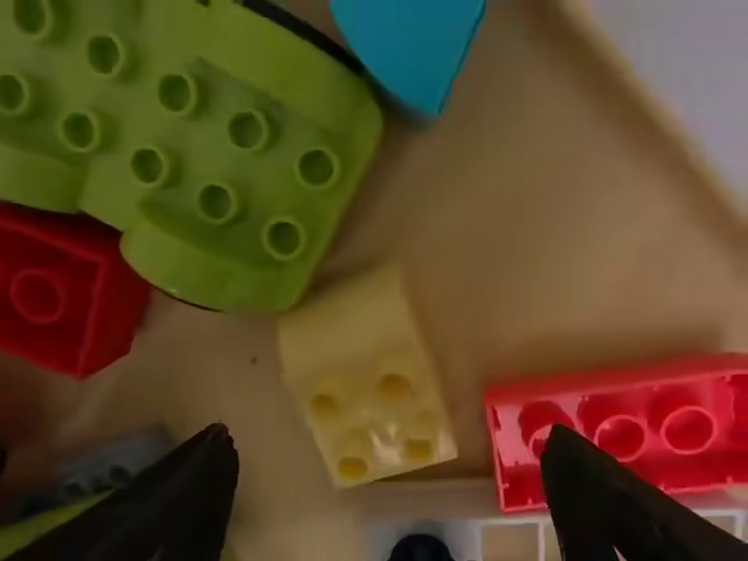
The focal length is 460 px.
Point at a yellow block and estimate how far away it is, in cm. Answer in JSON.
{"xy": [368, 380], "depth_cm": 10.9}
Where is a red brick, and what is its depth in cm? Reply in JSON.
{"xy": [63, 291], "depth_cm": 10.3}
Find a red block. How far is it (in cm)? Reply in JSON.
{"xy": [620, 427], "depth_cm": 11.1}
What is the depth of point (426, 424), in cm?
11.2
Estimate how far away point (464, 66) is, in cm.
10.8
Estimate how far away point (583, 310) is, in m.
0.119
